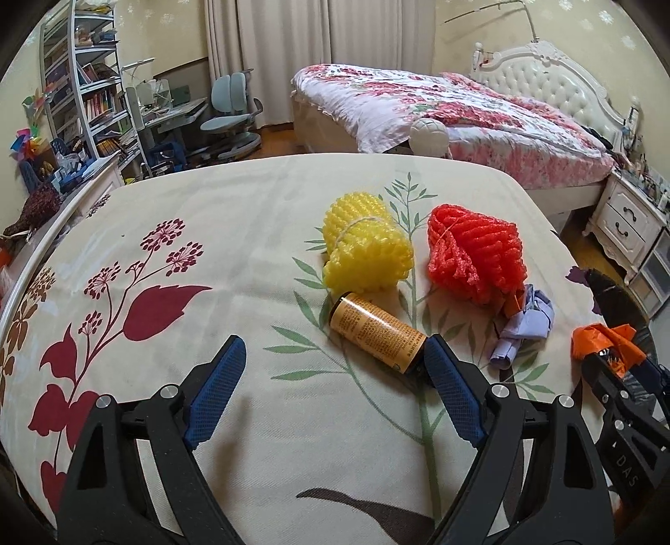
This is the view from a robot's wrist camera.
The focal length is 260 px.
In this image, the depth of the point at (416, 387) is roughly 12.5 cm.
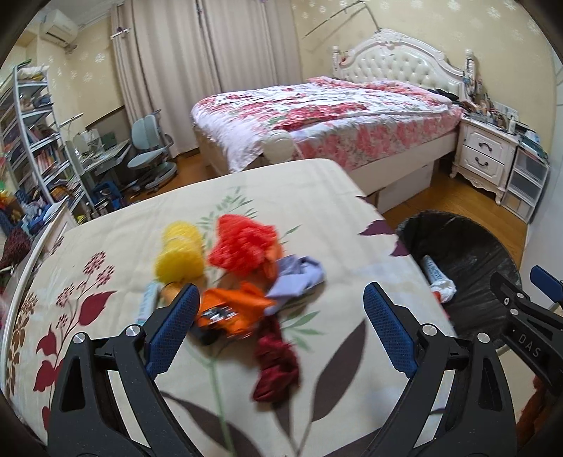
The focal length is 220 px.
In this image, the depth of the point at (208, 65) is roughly 206.4 cm.
